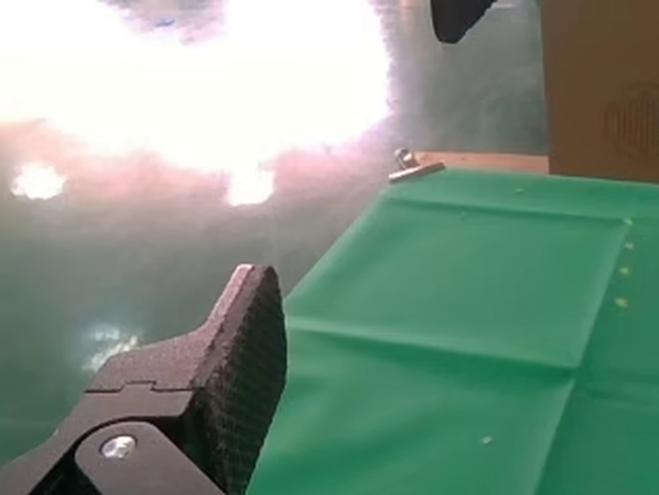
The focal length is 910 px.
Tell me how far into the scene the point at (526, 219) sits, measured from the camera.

1.034 m

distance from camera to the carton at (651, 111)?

1.725 m

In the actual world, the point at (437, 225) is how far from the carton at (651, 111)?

0.889 m

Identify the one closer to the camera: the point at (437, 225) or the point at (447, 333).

the point at (447, 333)

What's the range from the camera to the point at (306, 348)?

0.897 m

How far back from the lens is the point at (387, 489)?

0.739 m

